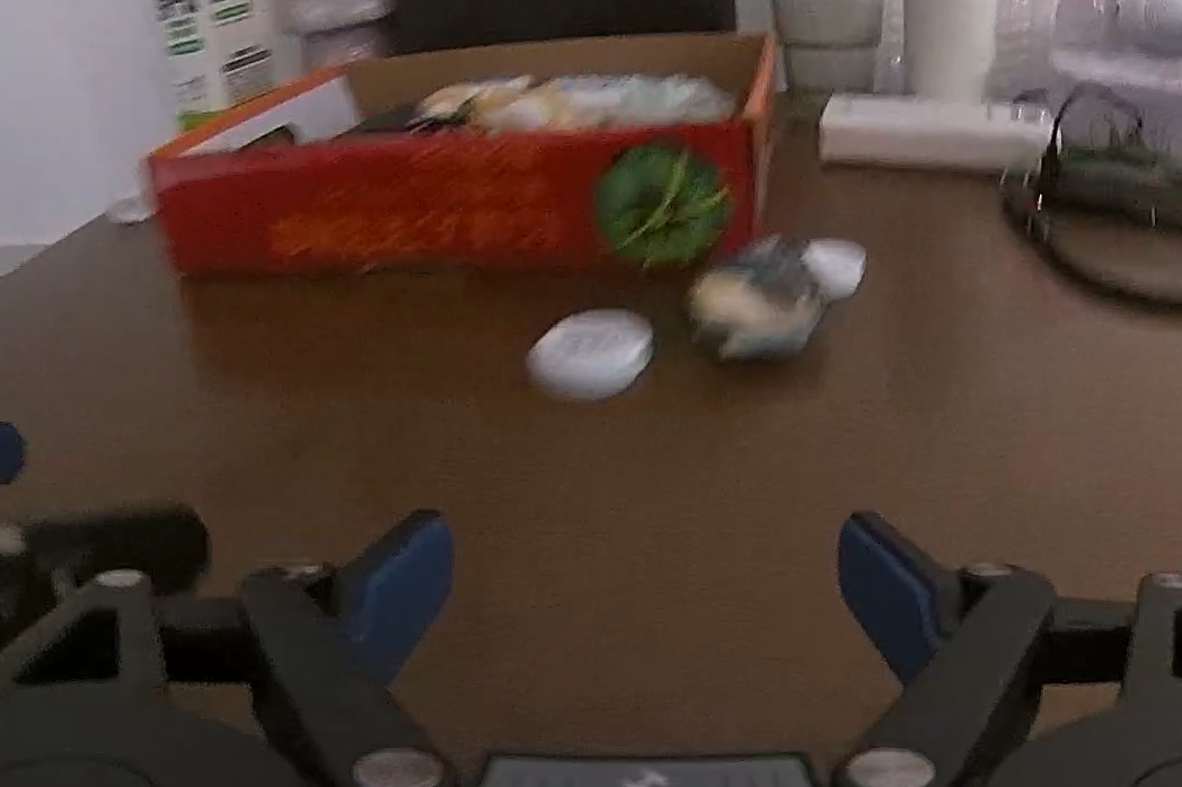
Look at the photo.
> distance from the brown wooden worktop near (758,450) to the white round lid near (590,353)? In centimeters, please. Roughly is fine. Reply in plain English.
From the brown wooden worktop near (758,450) to the white round lid near (590,353) it is 7 centimeters.
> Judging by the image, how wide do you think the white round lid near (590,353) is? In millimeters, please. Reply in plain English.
The white round lid near (590,353) is roughly 45 millimeters across.
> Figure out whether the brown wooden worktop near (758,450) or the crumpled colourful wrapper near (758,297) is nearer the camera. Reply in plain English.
Between the crumpled colourful wrapper near (758,297) and the brown wooden worktop near (758,450), the lens is nearest to the brown wooden worktop.
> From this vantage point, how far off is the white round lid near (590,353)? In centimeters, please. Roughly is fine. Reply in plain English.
The camera sees the white round lid near (590,353) at a depth of 30 centimeters.
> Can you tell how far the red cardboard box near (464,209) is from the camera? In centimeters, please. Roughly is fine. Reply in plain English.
In this image, the depth of the red cardboard box near (464,209) is roughly 37 centimeters.
